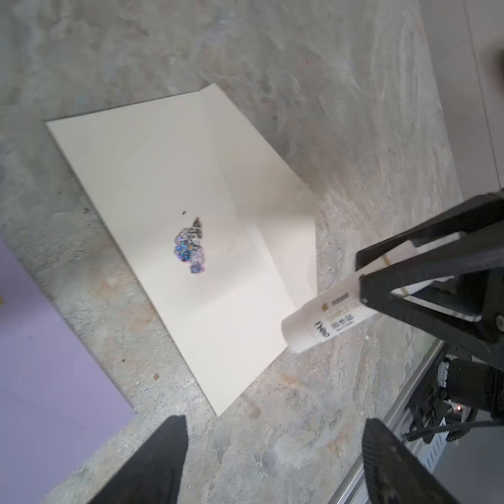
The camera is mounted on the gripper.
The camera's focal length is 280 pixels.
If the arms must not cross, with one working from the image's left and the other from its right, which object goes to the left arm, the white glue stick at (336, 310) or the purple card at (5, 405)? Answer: the purple card
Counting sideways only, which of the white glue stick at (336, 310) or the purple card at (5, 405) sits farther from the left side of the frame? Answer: the white glue stick
